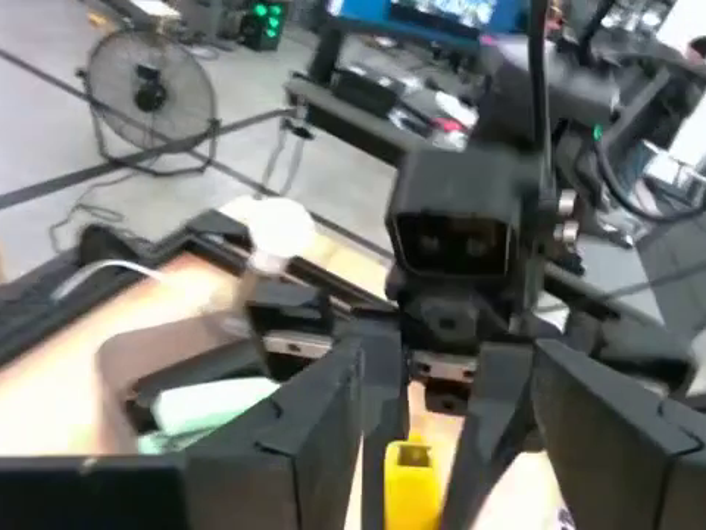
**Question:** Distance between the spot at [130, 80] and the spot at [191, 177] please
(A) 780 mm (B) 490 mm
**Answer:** B

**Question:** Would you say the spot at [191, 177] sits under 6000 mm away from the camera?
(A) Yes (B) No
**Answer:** A

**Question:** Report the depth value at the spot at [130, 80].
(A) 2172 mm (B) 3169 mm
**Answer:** A

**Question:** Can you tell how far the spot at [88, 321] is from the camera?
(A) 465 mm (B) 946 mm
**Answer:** A

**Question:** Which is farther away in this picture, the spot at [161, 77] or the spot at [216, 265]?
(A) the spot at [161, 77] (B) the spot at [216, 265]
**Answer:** A

